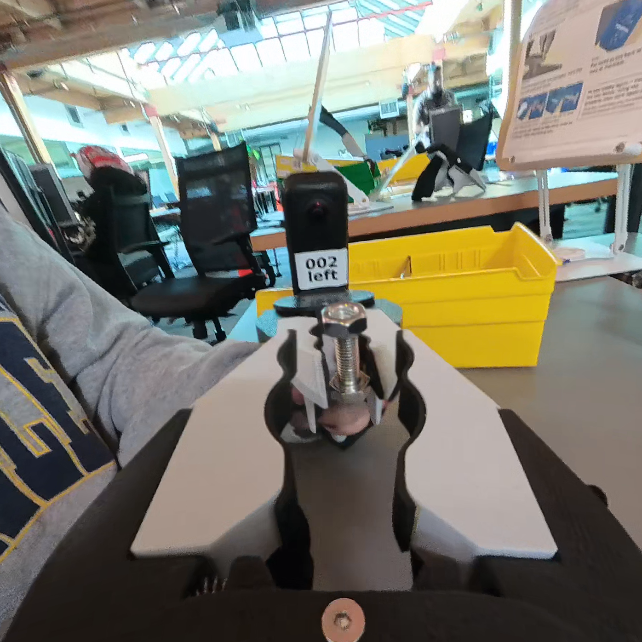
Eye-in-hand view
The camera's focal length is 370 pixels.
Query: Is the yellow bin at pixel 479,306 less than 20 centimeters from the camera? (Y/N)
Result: N.
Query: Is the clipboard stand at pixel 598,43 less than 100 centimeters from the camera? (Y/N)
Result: Y.
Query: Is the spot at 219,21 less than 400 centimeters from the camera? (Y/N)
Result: N.
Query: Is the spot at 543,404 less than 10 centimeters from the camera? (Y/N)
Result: N.
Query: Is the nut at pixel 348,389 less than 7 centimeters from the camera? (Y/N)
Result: N.
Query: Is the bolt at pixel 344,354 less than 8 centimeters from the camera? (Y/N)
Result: N.
